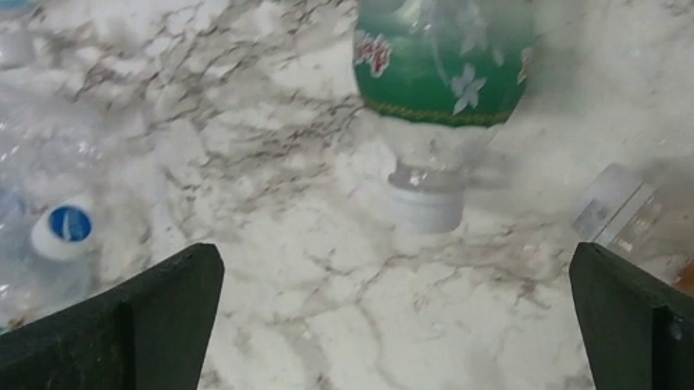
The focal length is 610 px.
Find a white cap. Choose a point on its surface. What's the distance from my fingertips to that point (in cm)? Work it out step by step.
Where the fingertips would meet: at (391, 255), depth ≈ 14.9 cm
White cap: at (620, 190), depth ≈ 19.5 cm
Forward = object depth − fingertip depth = 19.5 − 14.9 = 4.6 cm
Right of the fingertips ≈ 7.1 cm
Down from the fingertips ≈ -1.5 cm
Distance = √(forward² + right² + down²) = √(4.6² + 7.1² + (-1.5)²) = 8.6 cm
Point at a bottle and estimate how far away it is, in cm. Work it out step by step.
Pixel: (446, 24)
Opposite edges: (356, 28), (533, 38)
Apparent span = √((533 − 356)² + (38 − 28)²) = 177 px
Physical span ≈ 6.0 cm
Depth = focal length × physical span / apparent span = 610 × 6.0 / 177 = 20.7 cm
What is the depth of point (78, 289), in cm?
40.5
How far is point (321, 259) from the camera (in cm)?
31.7
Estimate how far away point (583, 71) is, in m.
0.234
